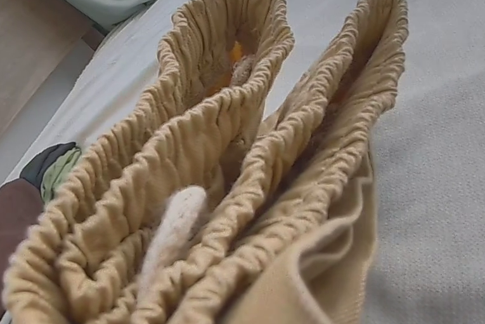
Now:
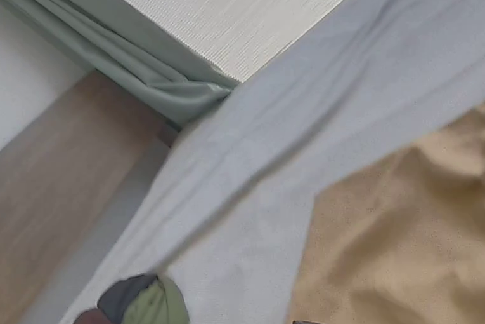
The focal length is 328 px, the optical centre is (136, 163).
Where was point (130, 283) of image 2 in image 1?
[50, 151]
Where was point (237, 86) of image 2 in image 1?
out of view
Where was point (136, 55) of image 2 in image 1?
out of view
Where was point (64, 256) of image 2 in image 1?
out of view
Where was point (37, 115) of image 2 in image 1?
out of view
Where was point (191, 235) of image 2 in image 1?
[108, 108]
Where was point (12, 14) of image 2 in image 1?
out of view
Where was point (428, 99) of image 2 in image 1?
out of view
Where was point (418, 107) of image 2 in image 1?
out of view
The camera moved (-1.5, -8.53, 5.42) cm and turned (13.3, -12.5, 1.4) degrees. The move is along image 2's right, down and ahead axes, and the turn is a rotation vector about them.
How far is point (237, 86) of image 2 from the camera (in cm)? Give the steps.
Match in image 1: out of view, so can't triangulate
Estimated depth ~ 115.1 cm
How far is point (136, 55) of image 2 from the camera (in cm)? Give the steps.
Match in image 1: out of view, so can't triangulate
Estimated depth ~ 122.6 cm
